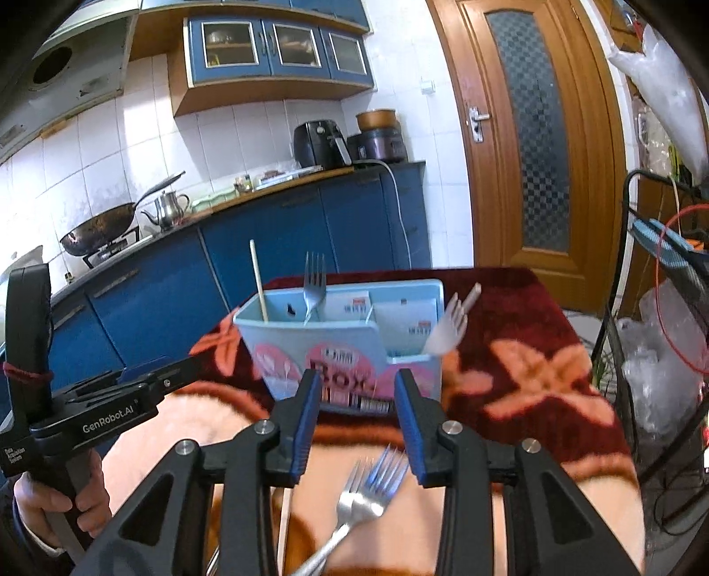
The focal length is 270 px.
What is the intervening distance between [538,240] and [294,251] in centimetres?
115.1

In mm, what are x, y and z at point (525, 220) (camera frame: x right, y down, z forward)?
(837, -430, 1102)

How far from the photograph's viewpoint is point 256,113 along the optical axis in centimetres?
108.9

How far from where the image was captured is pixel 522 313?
1.070ft

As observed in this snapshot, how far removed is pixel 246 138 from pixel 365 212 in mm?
744

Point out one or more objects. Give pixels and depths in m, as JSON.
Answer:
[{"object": "chopstick", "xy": [259, 278], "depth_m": 0.281}, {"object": "light blue utensil box", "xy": [337, 355], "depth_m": 0.217}, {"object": "metal fork", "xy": [313, 283], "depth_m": 0.261}, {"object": "white plastic fork", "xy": [449, 326], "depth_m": 0.180}]

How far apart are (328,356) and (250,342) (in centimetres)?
8.4

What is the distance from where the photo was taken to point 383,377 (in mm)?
219

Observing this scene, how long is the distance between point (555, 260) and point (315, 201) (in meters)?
1.166

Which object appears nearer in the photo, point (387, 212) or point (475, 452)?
point (475, 452)

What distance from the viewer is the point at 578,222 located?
0.920 m

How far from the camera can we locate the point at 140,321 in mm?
574

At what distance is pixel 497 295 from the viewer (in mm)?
378

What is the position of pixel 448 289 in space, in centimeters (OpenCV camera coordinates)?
(15.2, -3.0, 42.5)

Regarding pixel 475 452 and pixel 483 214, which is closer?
pixel 475 452

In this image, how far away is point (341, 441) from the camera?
223 millimetres

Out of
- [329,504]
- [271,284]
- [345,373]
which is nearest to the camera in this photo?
[329,504]

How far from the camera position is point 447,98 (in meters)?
1.047
